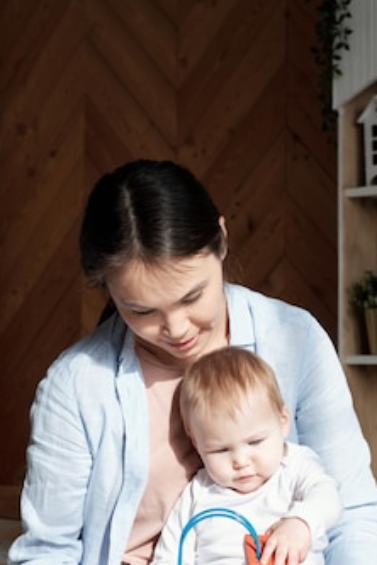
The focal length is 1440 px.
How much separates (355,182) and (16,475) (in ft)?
6.62

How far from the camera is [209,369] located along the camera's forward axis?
6.56ft

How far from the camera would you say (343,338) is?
4038mm

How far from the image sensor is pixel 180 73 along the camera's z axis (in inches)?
194

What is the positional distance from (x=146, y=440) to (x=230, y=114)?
2.77m

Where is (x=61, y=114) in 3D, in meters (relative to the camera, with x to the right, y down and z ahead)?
(-0.46, -0.61, 5.32)

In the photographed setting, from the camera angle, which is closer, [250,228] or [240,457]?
[240,457]

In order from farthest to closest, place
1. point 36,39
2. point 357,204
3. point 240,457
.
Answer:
point 36,39
point 357,204
point 240,457

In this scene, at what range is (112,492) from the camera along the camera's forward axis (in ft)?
6.85

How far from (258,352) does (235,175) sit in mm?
2607

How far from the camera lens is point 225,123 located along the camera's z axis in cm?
476

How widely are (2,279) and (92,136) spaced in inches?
27.8

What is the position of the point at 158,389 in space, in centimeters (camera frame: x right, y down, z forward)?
(-4, 16, 215)

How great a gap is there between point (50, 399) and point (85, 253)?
0.80 feet

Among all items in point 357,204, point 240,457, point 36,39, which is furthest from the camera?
point 36,39

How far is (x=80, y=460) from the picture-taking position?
2090 millimetres

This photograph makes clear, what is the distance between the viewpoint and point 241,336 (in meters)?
2.13

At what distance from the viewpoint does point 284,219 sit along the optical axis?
4540 millimetres

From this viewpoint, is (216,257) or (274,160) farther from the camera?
(274,160)

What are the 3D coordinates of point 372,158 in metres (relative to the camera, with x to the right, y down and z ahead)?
(0.51, -0.34, 4.02)

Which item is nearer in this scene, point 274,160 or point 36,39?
point 274,160

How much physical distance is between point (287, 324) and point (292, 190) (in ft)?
7.81

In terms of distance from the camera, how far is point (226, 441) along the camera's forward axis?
1.96 meters
